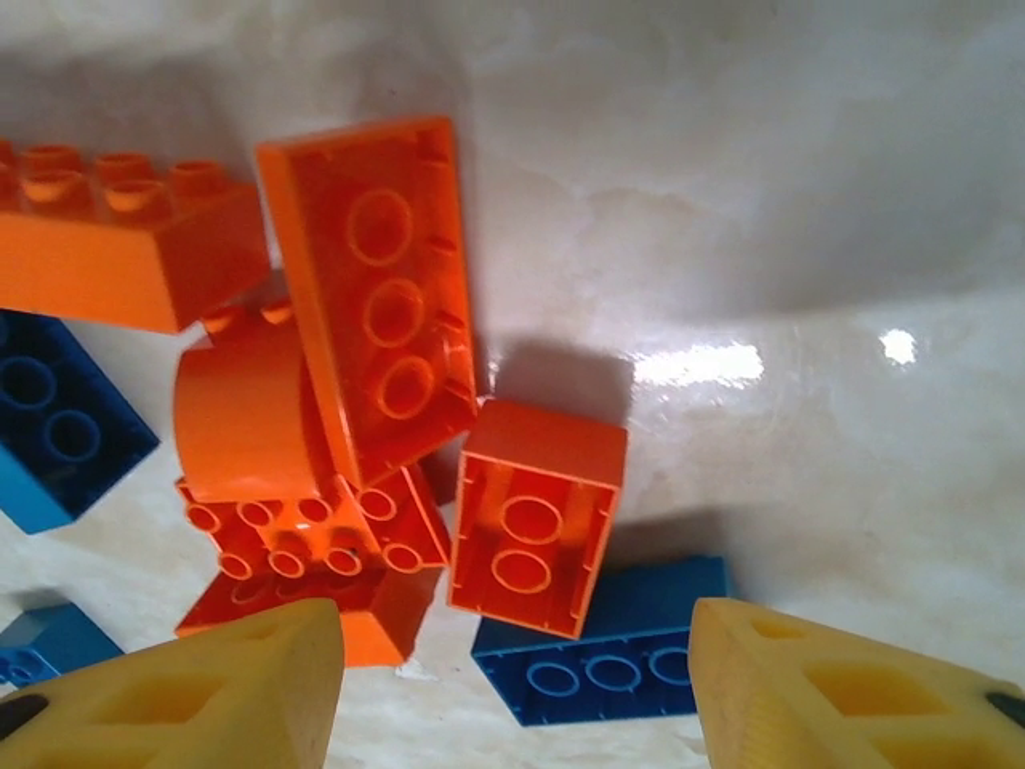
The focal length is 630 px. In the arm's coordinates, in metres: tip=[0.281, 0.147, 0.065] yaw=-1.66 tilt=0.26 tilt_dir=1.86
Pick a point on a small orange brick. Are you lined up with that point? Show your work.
Small orange brick: pixel (532, 516)
Spot straight below the gripper: (558, 481)
Offset right in the picture ≈ -0.005 m
Offset up in the picture ≈ -0.011 m
Picture right, in the arm's axes = (cos(yaw), sin(yaw)) = (cos(-1.66), sin(-1.66)) = (-0.089, -0.996)
Picture up, in the arm's axes = (-sin(yaw), cos(yaw)) = (0.996, -0.089)
Move = offset right × picture right + offset up × picture up = -0.005 × (-0.089, -0.996) + (-0.011) × (0.996, -0.089) = (-0.011, 0.006) m
Target = tip + move = (0.281, 0.147) + (-0.011, 0.006) = (0.270, 0.153) m
Distance to move = √((-0.011)² + 0.006²) = 0.013 m
Lined up (within 0.02 m)? 0.013 < 0.02, so yes
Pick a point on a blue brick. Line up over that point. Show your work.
Blue brick: pixel (609, 664)
Spot straight below the gripper: (558, 481)
Offset right in the picture ≈ 0.014 m
Offset up in the picture ≈ -0.058 m
Picture right, in the arm's axes = (cos(yaw), sin(yaw)) = (cos(-1.66), sin(-1.66)) = (-0.089, -0.996)
Picture up, in the arm's axes = (-sin(yaw), cos(yaw)) = (0.996, -0.089)
Move = offset right × picture right + offset up × picture up = 0.014 × (-0.089, -0.996) + (-0.058) × (0.996, -0.089) = (-0.059, -0.009) m
Target = tip + move = (0.281, 0.147) + (-0.059, -0.009) = (0.222, 0.138) m
Distance to move = √((-0.059)² + (-0.009)²) = 0.060 m
Lined up to begin with (within 0.02 m)? 0.060 ≥ 0.02, so no
